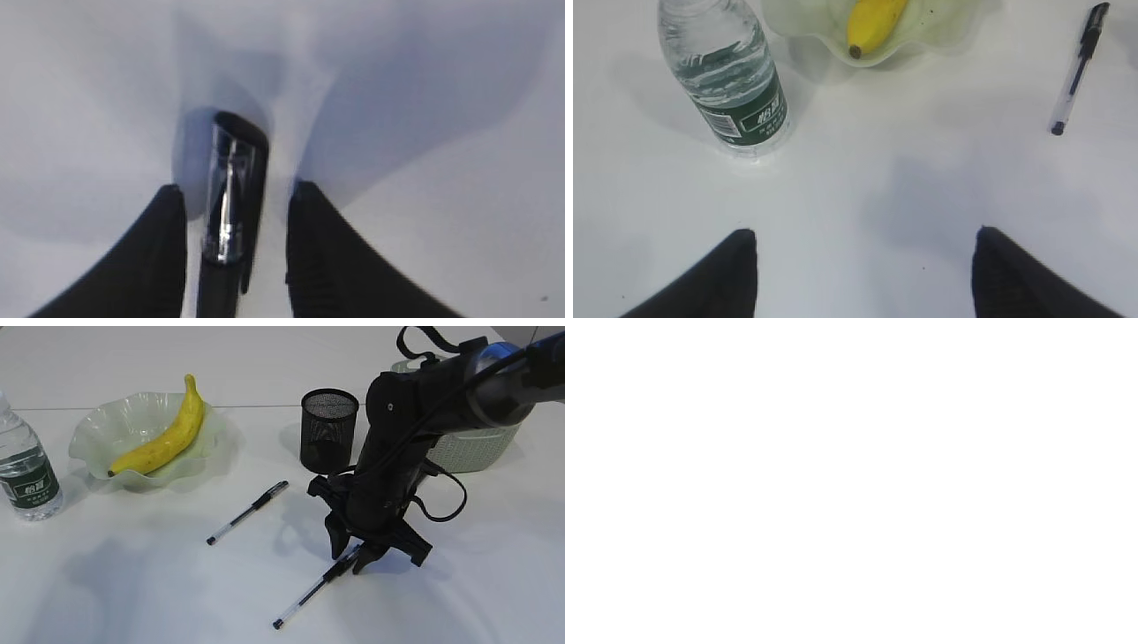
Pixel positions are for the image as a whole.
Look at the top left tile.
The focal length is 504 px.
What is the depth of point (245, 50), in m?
0.107
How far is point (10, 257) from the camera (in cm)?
14.1
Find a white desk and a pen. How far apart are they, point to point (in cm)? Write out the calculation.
White desk: pixel (60, 19), depth ≈ 10.9 cm
Pen: pixel (228, 226), depth ≈ 11.6 cm
Gap in the image plane ≈ 5.9 cm
Depth gap = 11.6 - 10.9 = 0.7 cm
Total distance = √(gap in the image plane² + depth gap²) = √(5.9² + 0.7²) = 5.9 cm
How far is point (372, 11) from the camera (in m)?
0.100
